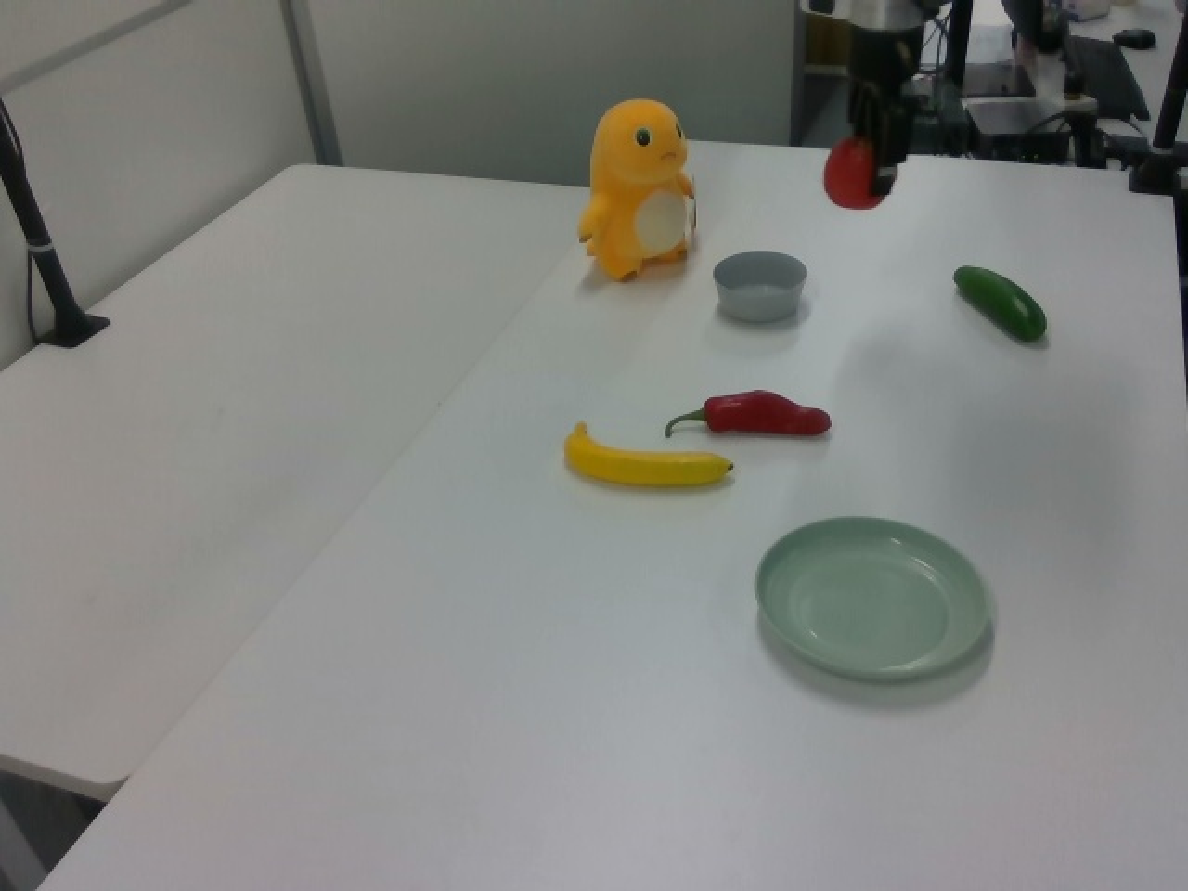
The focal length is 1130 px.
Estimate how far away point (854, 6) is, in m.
1.126
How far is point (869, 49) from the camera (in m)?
1.142
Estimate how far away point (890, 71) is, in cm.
114.8
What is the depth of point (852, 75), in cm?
117.3
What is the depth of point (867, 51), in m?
1.144
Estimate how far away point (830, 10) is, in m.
1.151
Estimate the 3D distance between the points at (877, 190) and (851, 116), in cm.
10.7
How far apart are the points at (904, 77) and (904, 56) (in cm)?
2.1
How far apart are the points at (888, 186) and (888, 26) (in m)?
0.170
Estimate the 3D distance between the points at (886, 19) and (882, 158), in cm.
13.8
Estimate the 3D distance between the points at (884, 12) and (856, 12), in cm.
3.0
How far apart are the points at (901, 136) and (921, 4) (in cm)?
16.9
